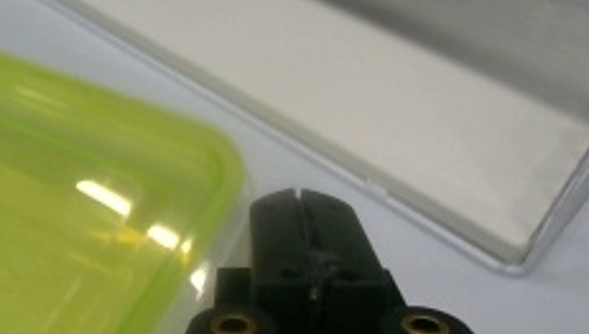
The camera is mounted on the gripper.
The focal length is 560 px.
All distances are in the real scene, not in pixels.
**Distance, the point at [355, 123] to the point at [167, 42]? Reply in plain English.**
It's about 9.6 centimetres.

**Determine whether the point at [355, 123] is positioned at a distance of less than 44 centimetres from the camera. Write 1 for yes and 0 for no.**
1

**Would you say the point at [355, 291] is behind the point at [11, 238], depth-wise, from the camera's view? Write 1 for yes and 0 for no.**
0

**distance from the point at [355, 291] to the point at [205, 105]? Reply in plain English.**
Roughly 18.2 centimetres.

**What's the camera depth reading for the point at [167, 42]? Reply in plain English.**
It's about 25.5 centimetres away.

**What is the distance between the camera and the point at [286, 105]? Reply in plain English.**
23.1 centimetres, roughly.

